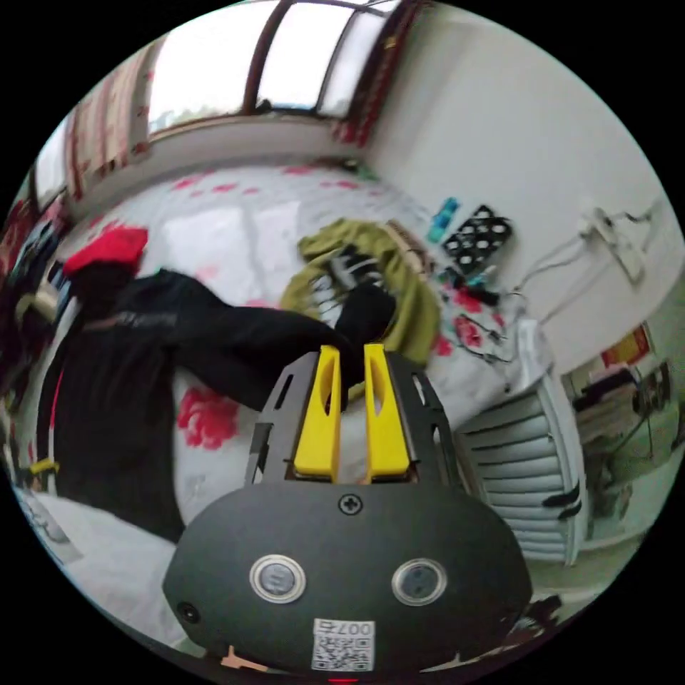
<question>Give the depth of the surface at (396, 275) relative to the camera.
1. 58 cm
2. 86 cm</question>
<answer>1. 58 cm</answer>
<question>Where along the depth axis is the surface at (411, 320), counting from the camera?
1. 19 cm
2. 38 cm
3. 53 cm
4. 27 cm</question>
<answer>3. 53 cm</answer>
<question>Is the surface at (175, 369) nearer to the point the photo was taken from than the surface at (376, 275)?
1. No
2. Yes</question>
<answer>2. Yes</answer>
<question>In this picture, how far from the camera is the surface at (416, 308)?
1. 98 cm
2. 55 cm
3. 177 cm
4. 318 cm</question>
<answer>2. 55 cm</answer>
